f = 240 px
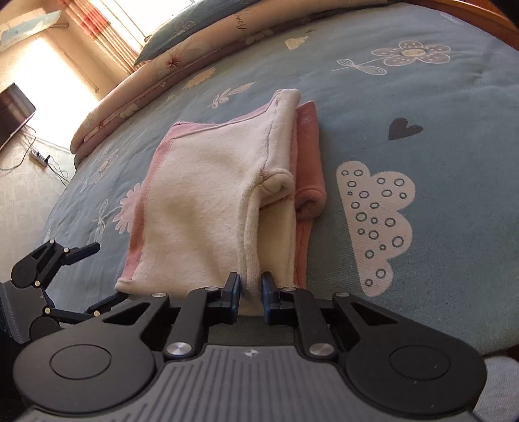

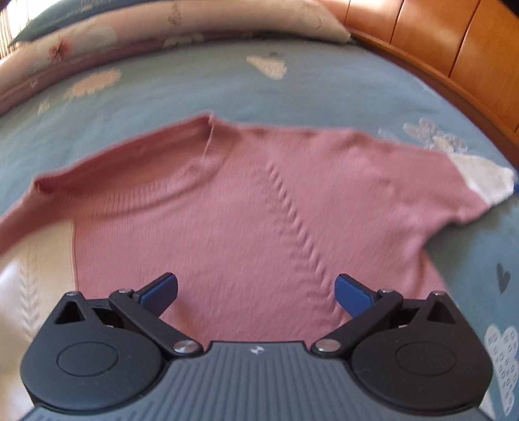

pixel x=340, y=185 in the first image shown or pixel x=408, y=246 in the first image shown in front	pixel x=408, y=246 in the first image shown
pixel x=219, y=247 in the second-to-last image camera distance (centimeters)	17.3
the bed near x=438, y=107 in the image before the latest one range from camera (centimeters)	19.4
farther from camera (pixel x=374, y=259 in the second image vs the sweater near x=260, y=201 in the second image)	sweater near x=260, y=201 in the second image
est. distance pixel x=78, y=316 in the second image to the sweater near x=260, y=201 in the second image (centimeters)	15.9
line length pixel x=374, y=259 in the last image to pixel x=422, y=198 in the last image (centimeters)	10.7
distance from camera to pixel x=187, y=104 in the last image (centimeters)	30.5
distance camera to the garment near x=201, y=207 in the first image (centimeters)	19.9
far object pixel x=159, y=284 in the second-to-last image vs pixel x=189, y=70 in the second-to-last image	pixel x=189, y=70 in the second-to-last image
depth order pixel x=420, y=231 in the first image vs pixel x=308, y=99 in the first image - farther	pixel x=308, y=99 in the first image
